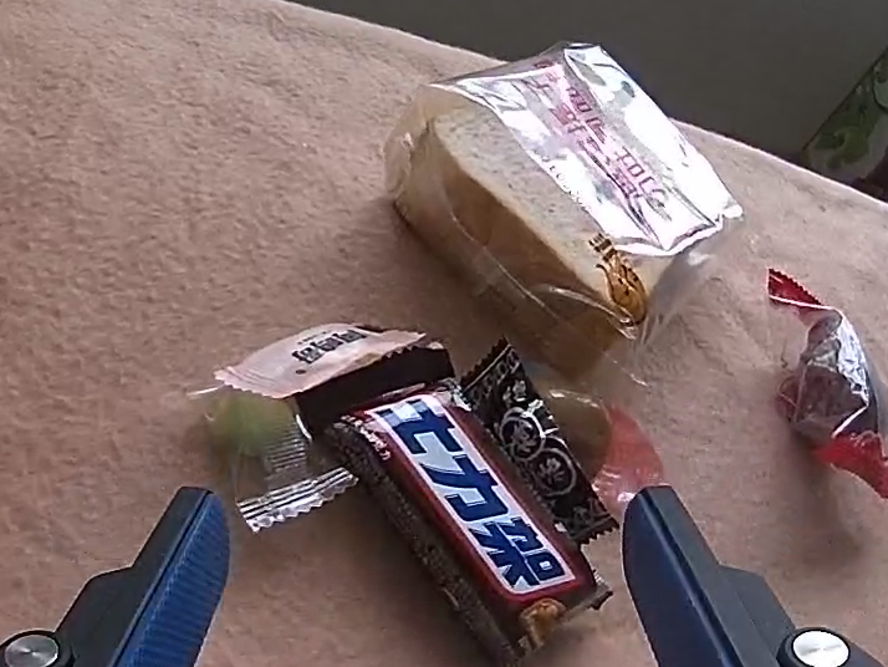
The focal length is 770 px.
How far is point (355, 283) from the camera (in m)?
0.206
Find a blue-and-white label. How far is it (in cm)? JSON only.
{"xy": [418, 426], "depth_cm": 16.6}
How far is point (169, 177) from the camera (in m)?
0.202
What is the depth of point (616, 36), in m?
0.795
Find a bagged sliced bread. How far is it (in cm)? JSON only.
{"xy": [564, 195], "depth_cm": 20.2}
